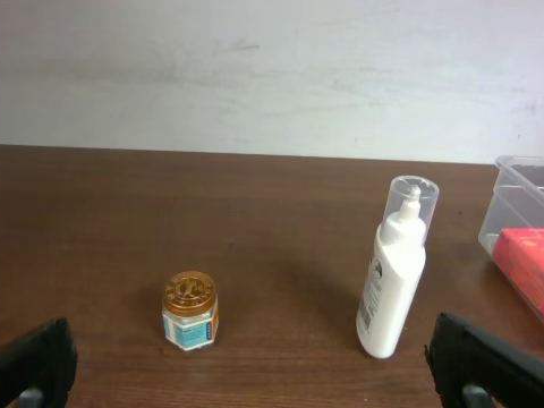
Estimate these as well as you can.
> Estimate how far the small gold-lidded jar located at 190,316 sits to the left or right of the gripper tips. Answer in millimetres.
It's 47 millimetres to the left.
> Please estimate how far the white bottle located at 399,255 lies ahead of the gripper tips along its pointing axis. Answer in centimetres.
Something like 12.9 centimetres.
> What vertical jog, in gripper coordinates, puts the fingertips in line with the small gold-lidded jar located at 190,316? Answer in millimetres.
It's 118 millimetres down.
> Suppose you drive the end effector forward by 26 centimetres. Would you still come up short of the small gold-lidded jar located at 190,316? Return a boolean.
false
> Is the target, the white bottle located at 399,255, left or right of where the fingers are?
Pretty sure it's right.
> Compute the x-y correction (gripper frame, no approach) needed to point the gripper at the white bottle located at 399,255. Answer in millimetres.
Move 93 millimetres to the right and 62 millimetres down.
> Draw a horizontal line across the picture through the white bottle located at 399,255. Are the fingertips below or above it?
In the picture, the fingertips are below the white bottle located at 399,255.
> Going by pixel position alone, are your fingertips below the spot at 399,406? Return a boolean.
False.
